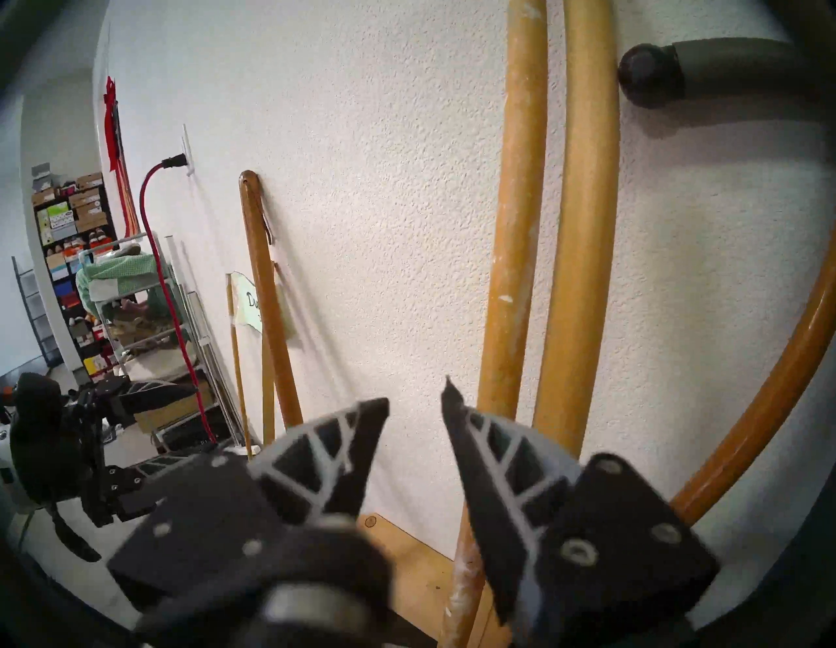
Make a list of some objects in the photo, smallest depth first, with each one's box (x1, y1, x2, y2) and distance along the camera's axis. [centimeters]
wooden pole: [438, 0, 548, 648], 16.0 cm
wooden pole: [533, 0, 619, 458], 16.2 cm
curved brown wooden stick: [239, 170, 303, 429], 48.7 cm
wooden pole: [262, 334, 275, 446], 53.7 cm
paper sign: [231, 272, 262, 333], 70.5 cm
green towel: [76, 253, 169, 319], 95.8 cm
cardboard box: [135, 381, 214, 433], 103.2 cm

